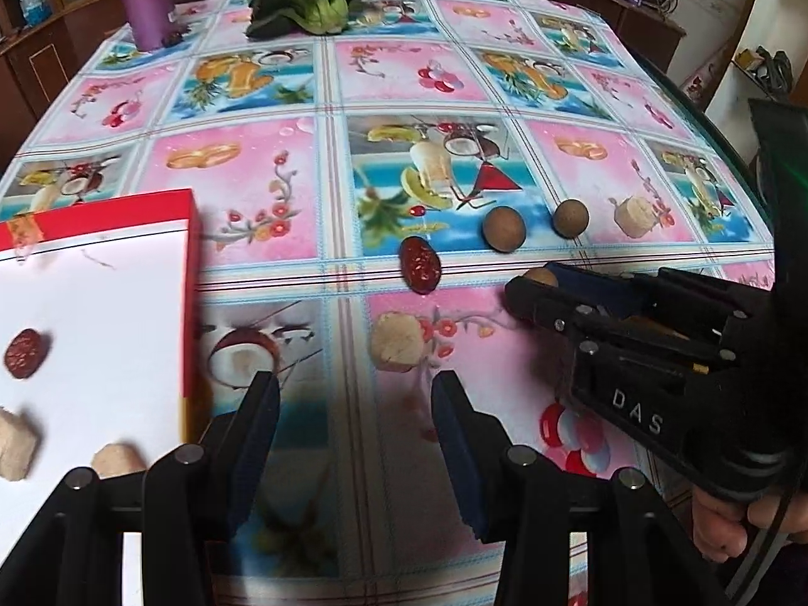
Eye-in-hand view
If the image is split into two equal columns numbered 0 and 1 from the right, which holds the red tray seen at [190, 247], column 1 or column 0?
Column 1.
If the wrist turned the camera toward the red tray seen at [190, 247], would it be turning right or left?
Left.
